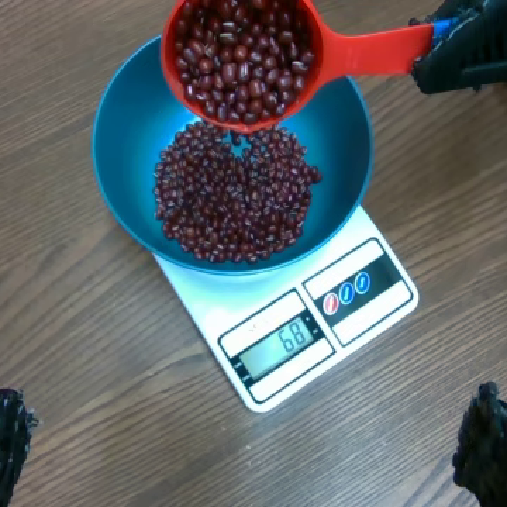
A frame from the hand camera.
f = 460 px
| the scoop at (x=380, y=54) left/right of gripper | right |
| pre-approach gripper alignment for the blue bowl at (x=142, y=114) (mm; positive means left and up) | (+74, +20) |
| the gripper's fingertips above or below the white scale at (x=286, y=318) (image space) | below |
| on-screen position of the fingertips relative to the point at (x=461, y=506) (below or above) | above |
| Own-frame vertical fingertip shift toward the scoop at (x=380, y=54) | up |
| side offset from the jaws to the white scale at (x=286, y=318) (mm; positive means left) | -25 |
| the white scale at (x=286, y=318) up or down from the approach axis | down |
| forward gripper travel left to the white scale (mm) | 204 |
